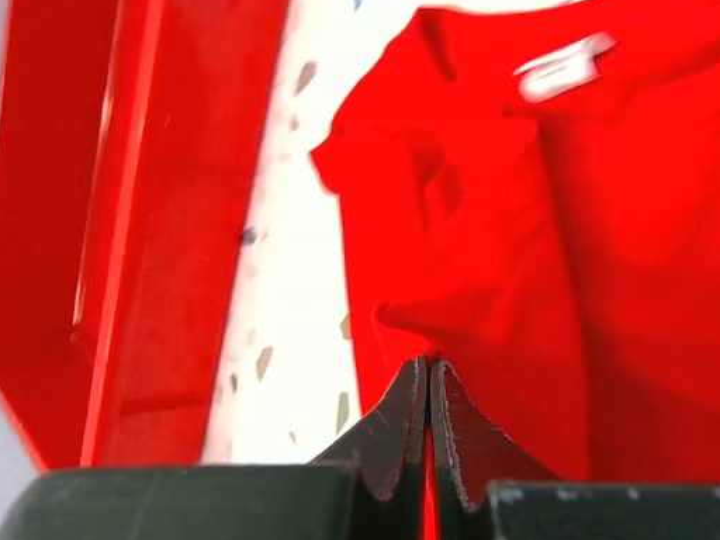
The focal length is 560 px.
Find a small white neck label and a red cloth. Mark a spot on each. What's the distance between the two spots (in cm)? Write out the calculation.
Small white neck label: at (566, 68), depth: about 18.7 cm
Red cloth: at (630, 253), depth: about 18.4 cm
Offset in the image plane: about 6.7 cm
Depth offset = 18.7 - 18.4 = 0.3 cm
Distance = sqrt(offset in the image plane^2 + depth offset^2) = sqrt(6.7^2 + 0.3^2) = 6.7 cm
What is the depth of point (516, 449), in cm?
8.8
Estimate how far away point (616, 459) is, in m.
0.18
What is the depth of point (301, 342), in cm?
30.7
